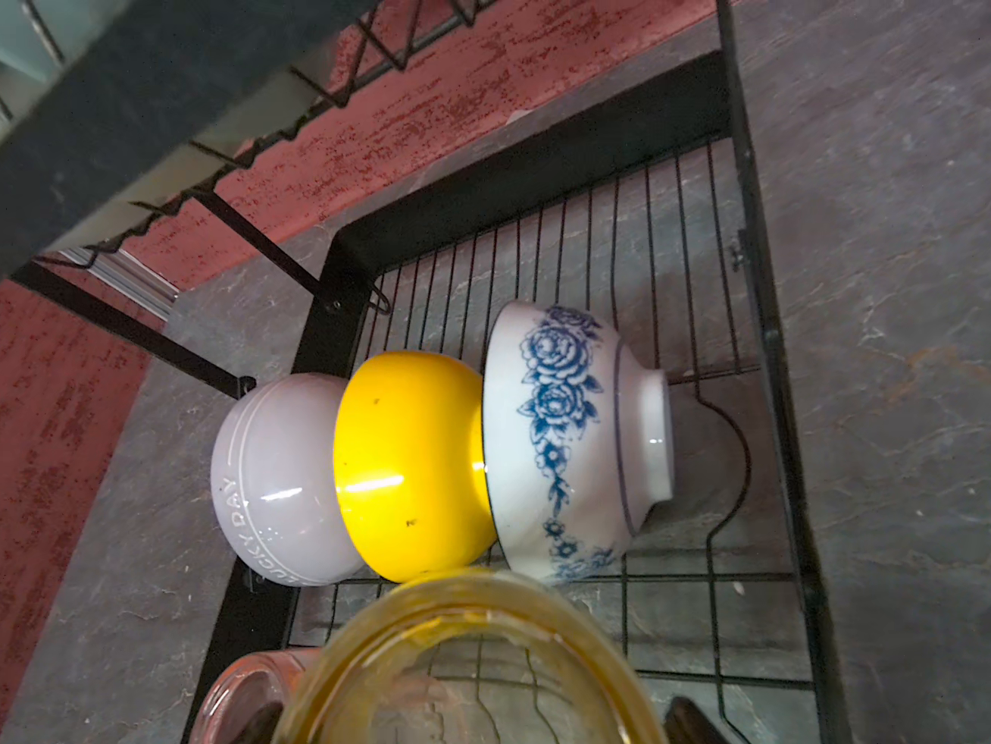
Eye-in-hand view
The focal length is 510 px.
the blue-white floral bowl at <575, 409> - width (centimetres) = 6.9
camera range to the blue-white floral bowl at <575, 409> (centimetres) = 17.1
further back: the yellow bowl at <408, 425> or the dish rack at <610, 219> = dish rack
